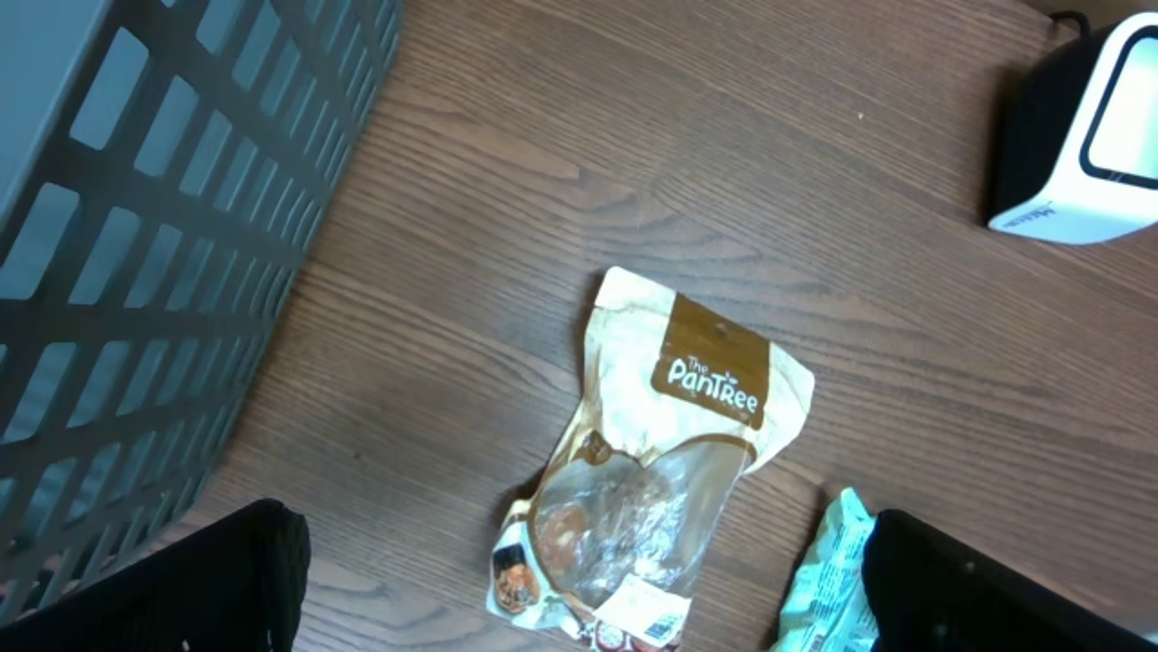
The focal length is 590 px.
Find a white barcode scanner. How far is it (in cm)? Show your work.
Location: (1075, 180)
Endpoints: (1072, 42), (1072, 243)
Size in pixels = 243 - 42 = 201 px
Physical size ≈ 13.0 cm
Distance from the camera = focal length · physical size / size in pixels = 590 · 13.0 / 201 = 38.2 cm
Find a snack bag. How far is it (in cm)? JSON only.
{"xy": [697, 392], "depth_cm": 33.1}
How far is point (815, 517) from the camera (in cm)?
39.0
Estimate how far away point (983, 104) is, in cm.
41.9
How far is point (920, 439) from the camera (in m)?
0.40
